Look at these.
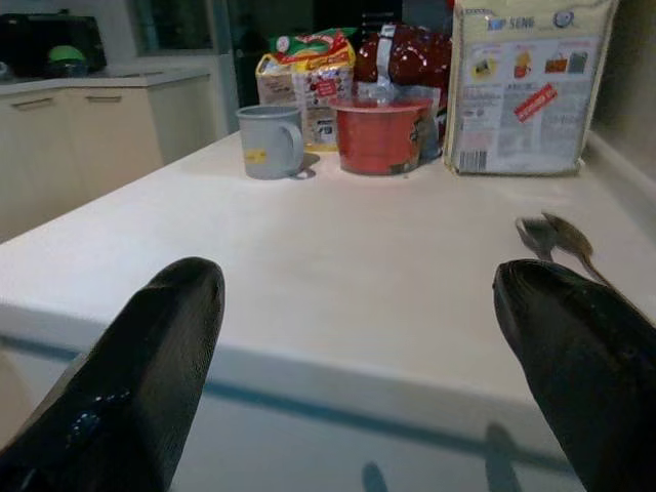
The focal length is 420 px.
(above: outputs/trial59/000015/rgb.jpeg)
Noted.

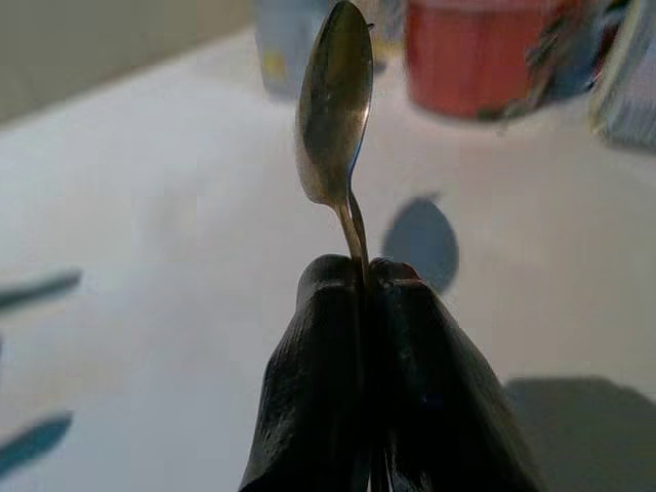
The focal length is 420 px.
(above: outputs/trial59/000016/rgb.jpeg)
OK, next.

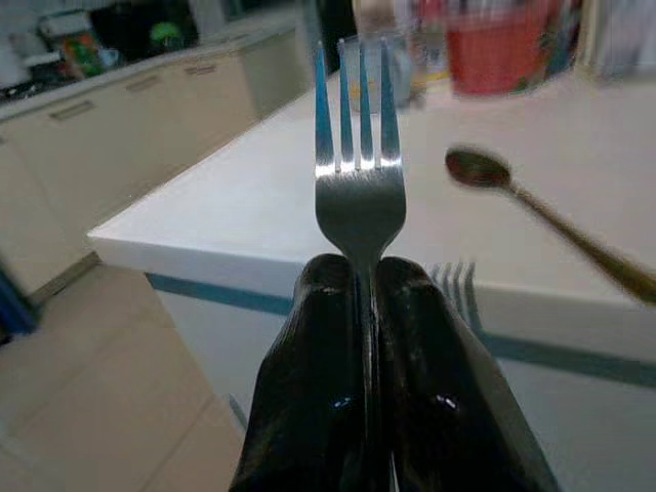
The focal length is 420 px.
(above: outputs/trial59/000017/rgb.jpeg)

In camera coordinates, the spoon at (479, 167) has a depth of 11.2 inches.
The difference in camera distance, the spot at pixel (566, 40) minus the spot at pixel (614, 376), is 9.9 inches.
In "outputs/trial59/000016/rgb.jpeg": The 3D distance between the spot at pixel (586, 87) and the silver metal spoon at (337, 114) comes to 11.7 inches.
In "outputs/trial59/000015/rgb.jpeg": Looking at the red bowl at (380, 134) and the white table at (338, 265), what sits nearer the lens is the white table.
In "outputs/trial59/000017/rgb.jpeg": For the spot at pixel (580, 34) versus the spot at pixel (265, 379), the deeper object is the spot at pixel (580, 34).
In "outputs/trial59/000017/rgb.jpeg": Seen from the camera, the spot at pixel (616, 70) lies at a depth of 15.8 inches.
